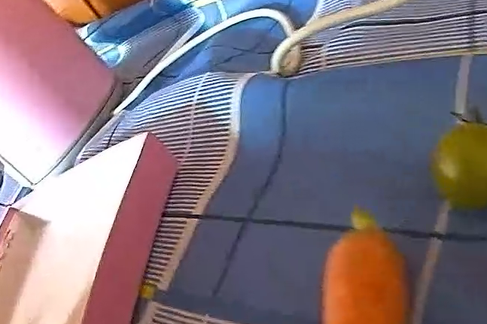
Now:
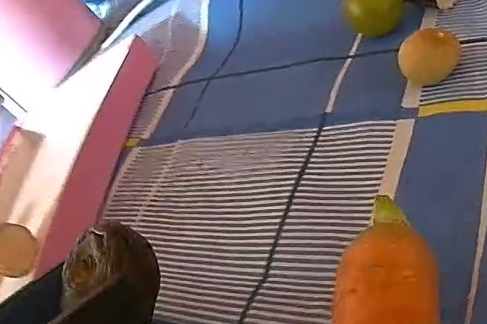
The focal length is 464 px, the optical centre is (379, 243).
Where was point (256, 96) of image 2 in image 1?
[307, 273]
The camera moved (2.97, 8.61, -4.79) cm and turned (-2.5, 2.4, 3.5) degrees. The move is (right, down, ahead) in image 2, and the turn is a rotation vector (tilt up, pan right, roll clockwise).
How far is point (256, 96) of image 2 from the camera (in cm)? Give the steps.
Same point in image 1: (307, 273)
Lens distortion: too large to triangulate
Depth by eye ≈ 23.7 cm
